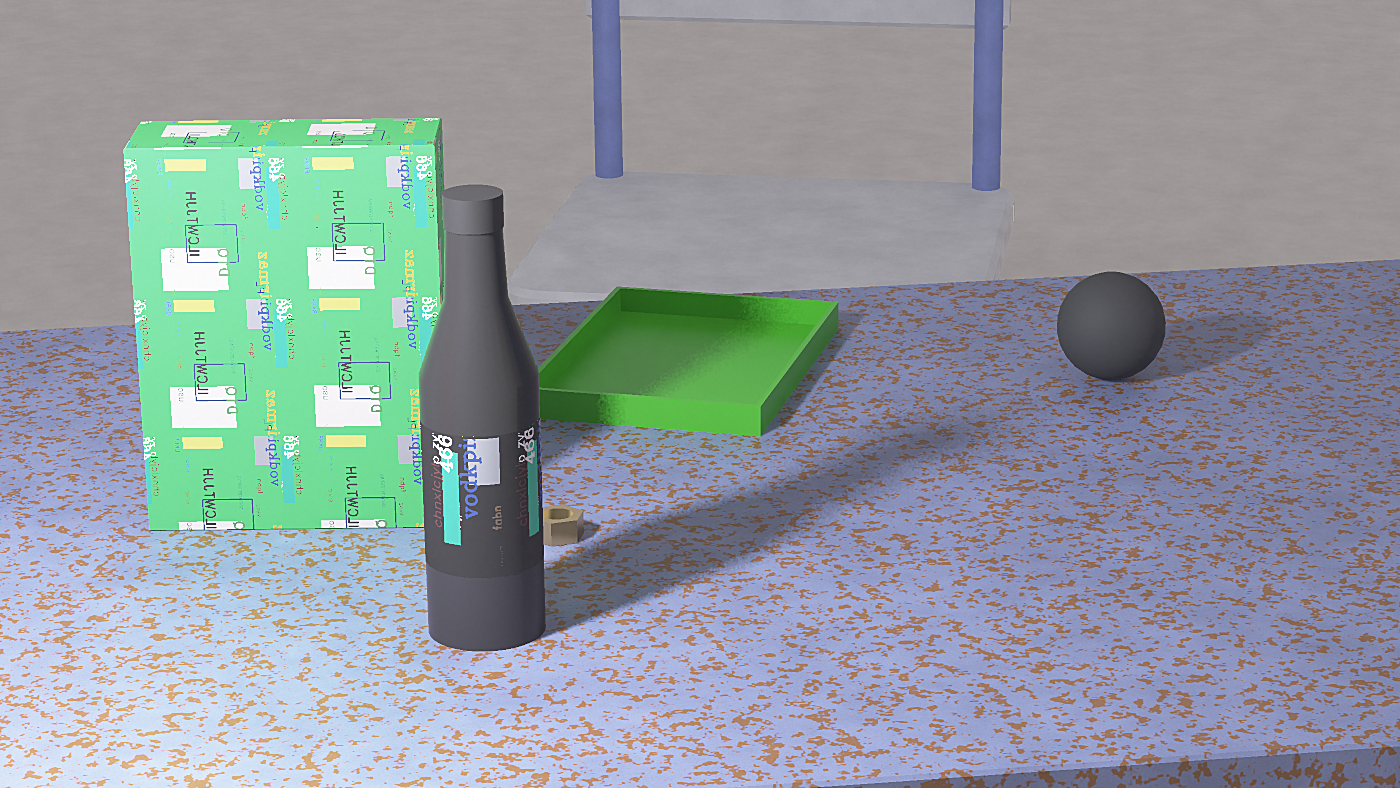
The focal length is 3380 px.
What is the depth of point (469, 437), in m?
1.663
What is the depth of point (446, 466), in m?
1.672
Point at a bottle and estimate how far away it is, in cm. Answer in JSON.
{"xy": [480, 444], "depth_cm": 166.4}
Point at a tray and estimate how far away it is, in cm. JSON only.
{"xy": [685, 360], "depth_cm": 212.3}
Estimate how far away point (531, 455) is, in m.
1.682
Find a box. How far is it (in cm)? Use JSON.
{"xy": [284, 318], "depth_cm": 182.2}
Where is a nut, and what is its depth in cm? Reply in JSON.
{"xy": [562, 525], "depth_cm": 183.2}
